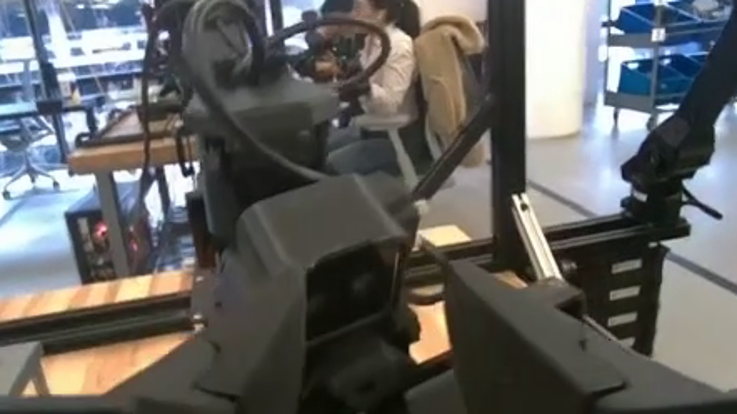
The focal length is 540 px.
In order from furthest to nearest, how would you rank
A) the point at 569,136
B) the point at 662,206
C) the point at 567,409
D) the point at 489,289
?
the point at 569,136, the point at 662,206, the point at 489,289, the point at 567,409

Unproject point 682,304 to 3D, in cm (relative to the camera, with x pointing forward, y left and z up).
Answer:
(220.9, -123.2, -38.2)

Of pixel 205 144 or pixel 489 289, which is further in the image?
pixel 205 144

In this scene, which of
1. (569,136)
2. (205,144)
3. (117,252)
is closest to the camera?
(205,144)

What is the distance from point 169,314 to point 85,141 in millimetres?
1600

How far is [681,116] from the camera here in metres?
0.71

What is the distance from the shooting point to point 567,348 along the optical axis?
0.07 m

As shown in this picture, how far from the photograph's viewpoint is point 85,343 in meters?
0.64

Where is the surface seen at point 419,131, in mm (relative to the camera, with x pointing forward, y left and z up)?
(2255, -207, 316)

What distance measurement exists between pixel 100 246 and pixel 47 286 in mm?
563

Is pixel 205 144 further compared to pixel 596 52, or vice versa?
pixel 596 52

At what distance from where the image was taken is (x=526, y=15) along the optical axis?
2.128 ft

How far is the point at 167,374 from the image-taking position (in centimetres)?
6.1

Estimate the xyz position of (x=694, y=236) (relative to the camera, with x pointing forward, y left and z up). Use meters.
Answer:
(2.793, -1.620, -0.143)

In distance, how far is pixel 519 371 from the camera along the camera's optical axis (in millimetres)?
77

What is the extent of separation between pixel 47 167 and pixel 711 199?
4465 millimetres

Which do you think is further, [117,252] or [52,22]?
[52,22]

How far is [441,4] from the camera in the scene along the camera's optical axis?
4.23 metres

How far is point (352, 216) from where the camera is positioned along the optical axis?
17.2 cm

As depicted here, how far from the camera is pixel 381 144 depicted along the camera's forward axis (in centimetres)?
231.5

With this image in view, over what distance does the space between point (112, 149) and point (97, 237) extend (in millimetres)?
694

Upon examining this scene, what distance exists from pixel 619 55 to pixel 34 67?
443.2 cm

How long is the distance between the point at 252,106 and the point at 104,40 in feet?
13.69
